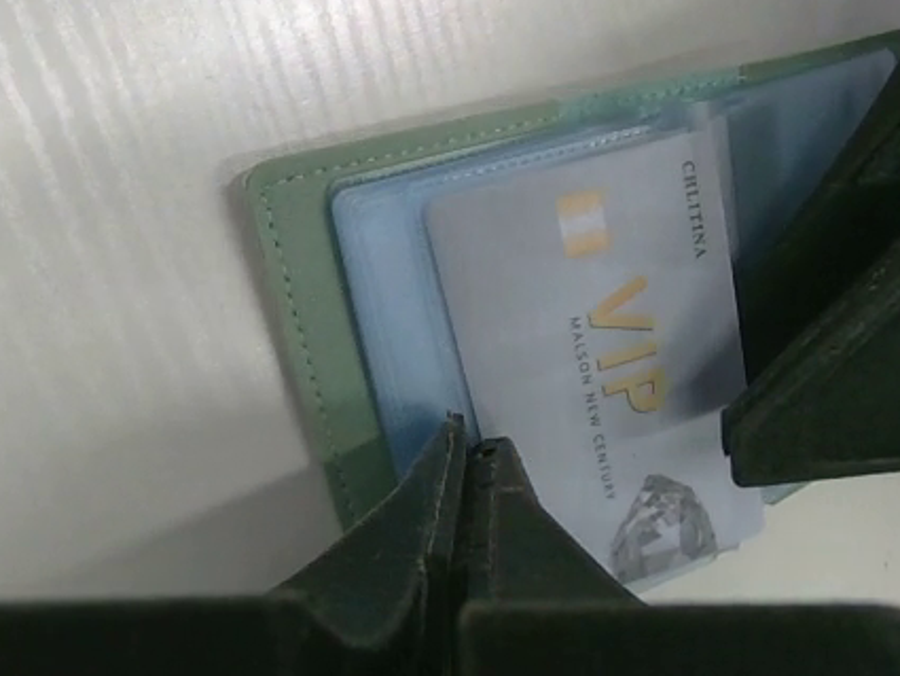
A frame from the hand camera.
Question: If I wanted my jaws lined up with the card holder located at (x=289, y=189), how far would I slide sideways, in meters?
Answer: For the card holder located at (x=289, y=189): 0.031 m to the left.

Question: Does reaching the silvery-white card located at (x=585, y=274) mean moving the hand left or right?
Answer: Right!

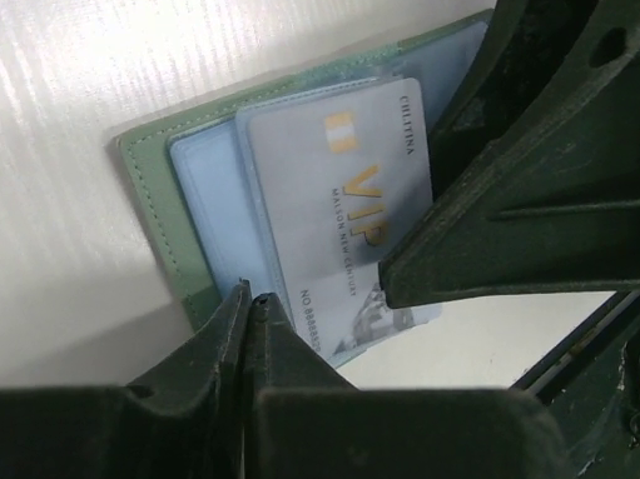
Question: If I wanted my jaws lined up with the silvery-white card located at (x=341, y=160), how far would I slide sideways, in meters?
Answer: For the silvery-white card: 0.025 m to the right.

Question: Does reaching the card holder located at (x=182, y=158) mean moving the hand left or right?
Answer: Left!

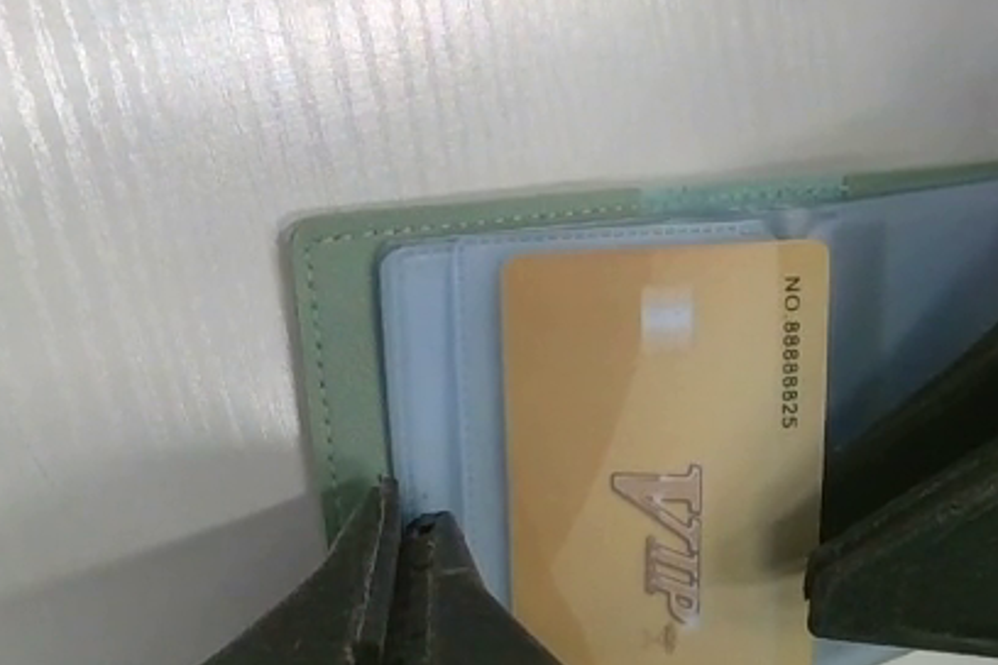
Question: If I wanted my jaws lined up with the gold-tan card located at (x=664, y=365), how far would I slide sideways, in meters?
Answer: For the gold-tan card: 0.038 m to the right.

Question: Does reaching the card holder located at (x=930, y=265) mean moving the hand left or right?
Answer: Right!

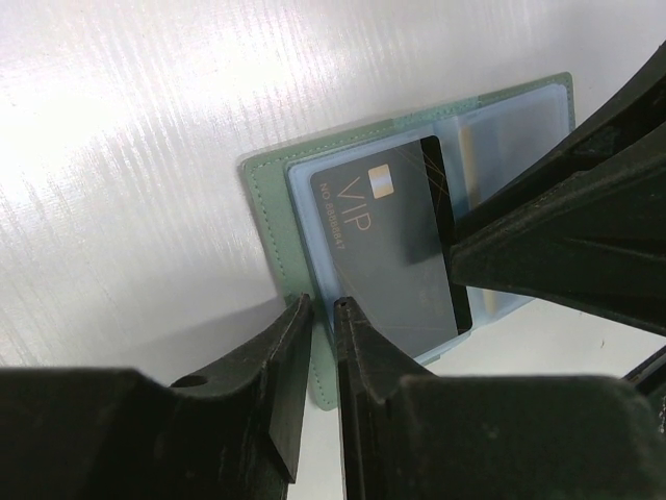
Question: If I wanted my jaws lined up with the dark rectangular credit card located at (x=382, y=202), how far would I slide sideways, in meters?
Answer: For the dark rectangular credit card: 0.024 m to the right.

